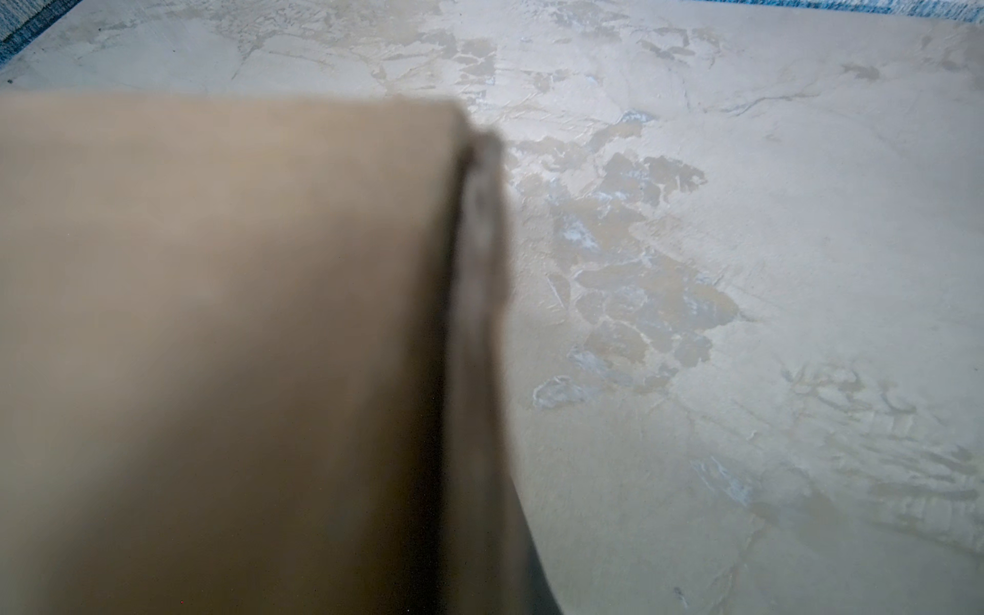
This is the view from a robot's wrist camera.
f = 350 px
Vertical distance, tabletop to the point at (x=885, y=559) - 0.0 in
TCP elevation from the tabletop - 2.6 in
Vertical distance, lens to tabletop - 6.8 in
